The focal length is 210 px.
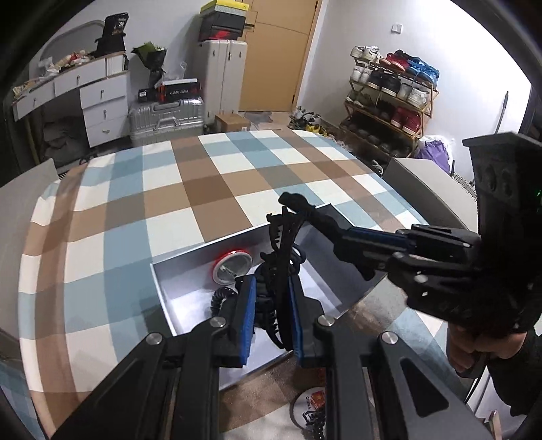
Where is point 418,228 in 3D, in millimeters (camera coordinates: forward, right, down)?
(150, 129, -2)

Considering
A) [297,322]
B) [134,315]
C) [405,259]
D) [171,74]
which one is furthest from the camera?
[171,74]

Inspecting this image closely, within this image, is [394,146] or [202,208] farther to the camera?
[394,146]

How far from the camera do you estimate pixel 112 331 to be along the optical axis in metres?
0.135

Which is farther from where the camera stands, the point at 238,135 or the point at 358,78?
the point at 358,78

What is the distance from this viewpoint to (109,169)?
0.289m

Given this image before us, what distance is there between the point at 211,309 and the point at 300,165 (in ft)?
1.033

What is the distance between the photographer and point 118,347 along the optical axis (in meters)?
0.127

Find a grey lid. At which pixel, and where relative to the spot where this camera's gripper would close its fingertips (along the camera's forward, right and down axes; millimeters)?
(430, 190), offset (230, 357, -127)

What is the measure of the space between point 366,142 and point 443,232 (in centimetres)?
148.0

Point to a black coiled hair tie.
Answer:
(220, 298)

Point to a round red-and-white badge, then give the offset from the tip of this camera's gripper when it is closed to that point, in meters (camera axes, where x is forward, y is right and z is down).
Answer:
[312,403], offset (-0.006, 0.033, 0.106)

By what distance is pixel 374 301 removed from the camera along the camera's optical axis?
21.0cm

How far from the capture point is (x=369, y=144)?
1.327 m

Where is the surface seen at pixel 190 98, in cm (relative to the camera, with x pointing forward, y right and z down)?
(98.3, -47.8, -78.4)

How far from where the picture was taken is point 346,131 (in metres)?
1.486

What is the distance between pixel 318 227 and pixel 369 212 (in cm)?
21.9

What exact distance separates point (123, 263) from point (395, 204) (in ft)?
1.510

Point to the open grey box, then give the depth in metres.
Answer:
[190, 271], 0.158 metres

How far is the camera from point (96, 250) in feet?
0.604

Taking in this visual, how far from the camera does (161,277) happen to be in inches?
5.57
